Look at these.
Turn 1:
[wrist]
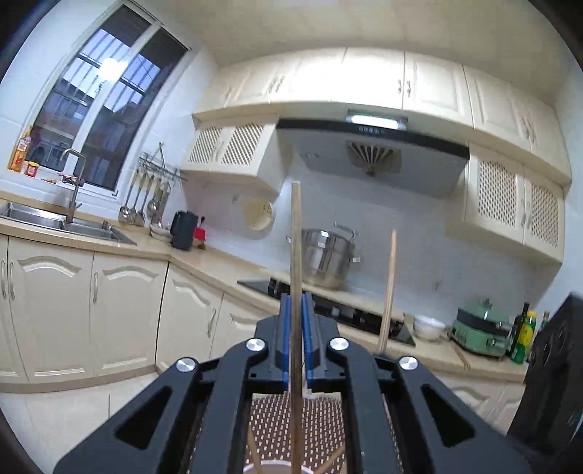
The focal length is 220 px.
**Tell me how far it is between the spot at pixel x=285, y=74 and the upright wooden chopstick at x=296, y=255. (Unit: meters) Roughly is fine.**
1.45 m

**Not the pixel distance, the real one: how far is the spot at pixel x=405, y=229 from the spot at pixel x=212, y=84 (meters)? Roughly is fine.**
1.79 m

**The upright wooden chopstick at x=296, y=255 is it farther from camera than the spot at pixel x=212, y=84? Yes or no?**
no

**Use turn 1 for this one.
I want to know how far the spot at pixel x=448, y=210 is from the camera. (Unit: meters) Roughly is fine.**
1.01 m

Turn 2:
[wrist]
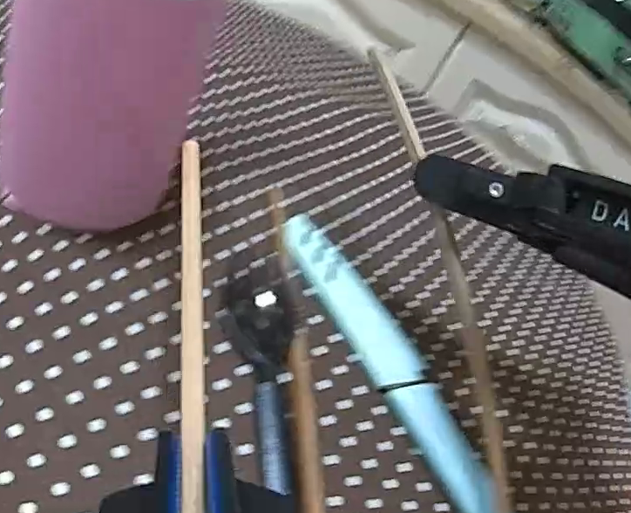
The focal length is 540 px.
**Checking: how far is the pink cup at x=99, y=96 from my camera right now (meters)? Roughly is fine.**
0.17 m

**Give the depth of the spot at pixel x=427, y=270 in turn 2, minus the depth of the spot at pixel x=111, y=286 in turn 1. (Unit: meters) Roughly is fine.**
-0.44 m

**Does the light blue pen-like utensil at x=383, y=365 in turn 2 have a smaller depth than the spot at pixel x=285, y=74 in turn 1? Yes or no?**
yes

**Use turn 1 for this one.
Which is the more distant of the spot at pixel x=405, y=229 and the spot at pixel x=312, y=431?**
the spot at pixel x=405, y=229

